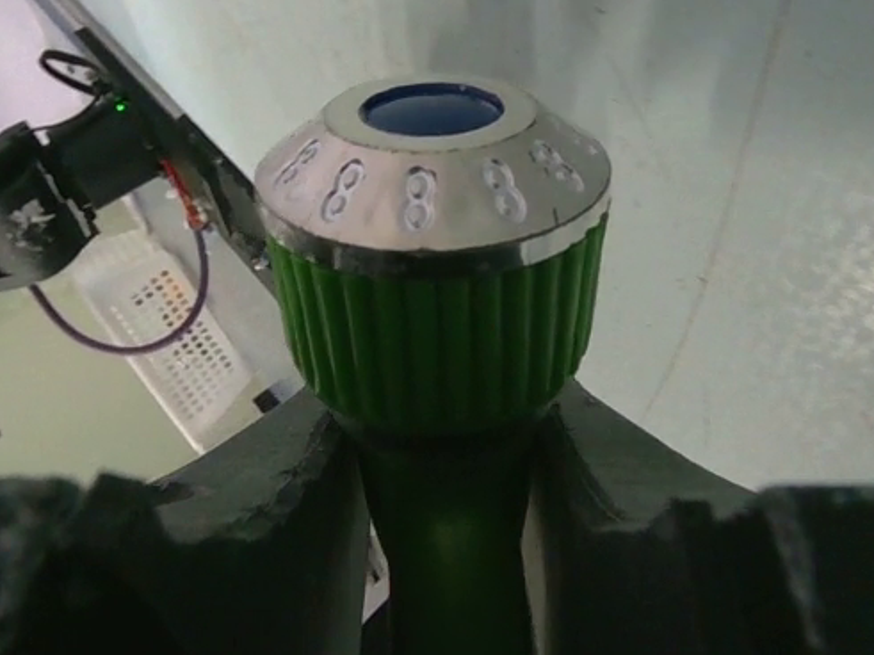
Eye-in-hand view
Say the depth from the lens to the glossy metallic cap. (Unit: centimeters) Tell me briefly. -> Around 6.9 cm.
